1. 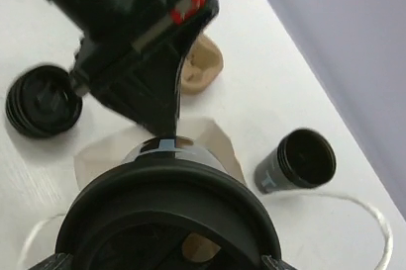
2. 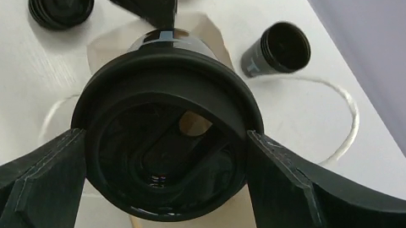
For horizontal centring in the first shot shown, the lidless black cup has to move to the left.
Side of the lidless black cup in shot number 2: right.
